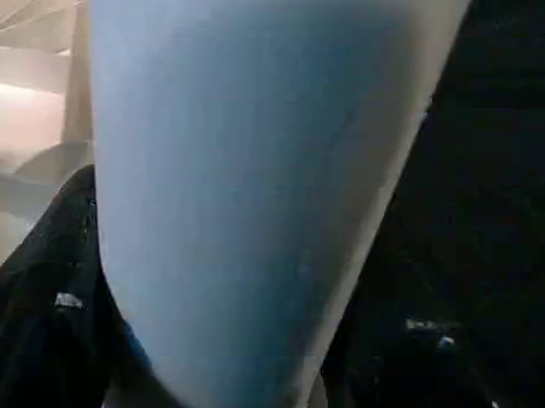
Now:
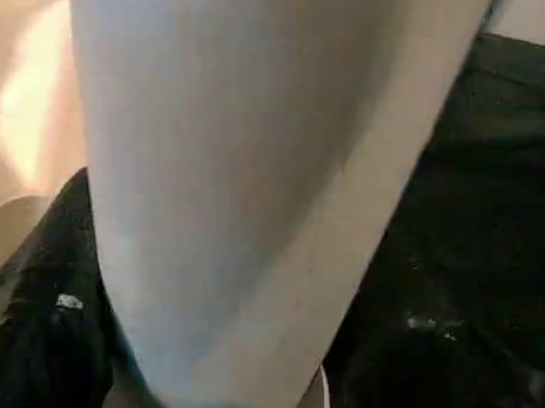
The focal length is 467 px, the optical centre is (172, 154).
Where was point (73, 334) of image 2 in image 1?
on the gripper
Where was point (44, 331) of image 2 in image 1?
on the gripper
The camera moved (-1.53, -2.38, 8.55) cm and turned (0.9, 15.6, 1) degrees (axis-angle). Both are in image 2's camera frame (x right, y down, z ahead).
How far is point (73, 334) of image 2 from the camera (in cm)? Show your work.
In image 1: it moves with the camera, so can't triangulate
Estimated depth: about 6.5 cm
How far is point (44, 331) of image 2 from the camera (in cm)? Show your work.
In image 1: it moves with the camera, so can't triangulate
Estimated depth: about 6.1 cm
